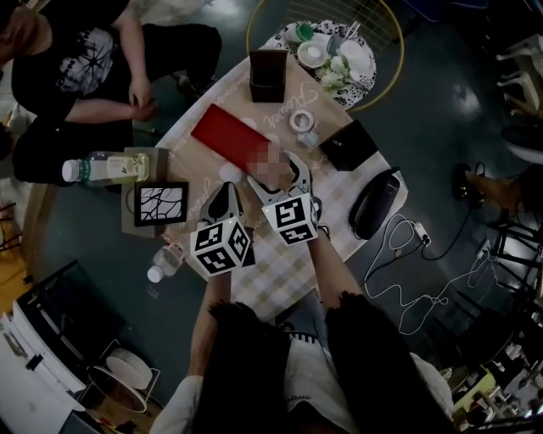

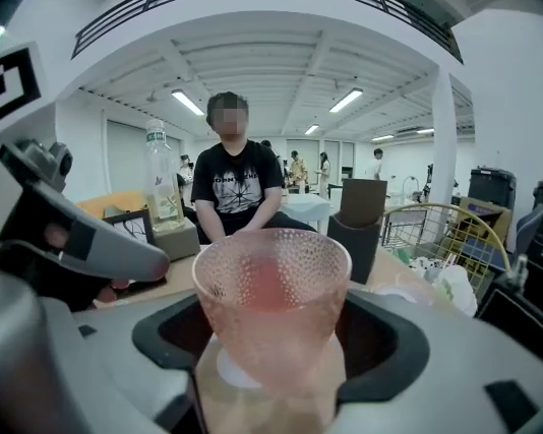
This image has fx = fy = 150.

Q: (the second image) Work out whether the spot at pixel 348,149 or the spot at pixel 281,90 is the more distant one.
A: The spot at pixel 348,149
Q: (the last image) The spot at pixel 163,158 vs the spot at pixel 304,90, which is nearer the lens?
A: The spot at pixel 163,158
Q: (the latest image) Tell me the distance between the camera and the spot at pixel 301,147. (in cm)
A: 433 centimetres
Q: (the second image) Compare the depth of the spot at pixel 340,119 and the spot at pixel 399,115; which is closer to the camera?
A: The spot at pixel 399,115
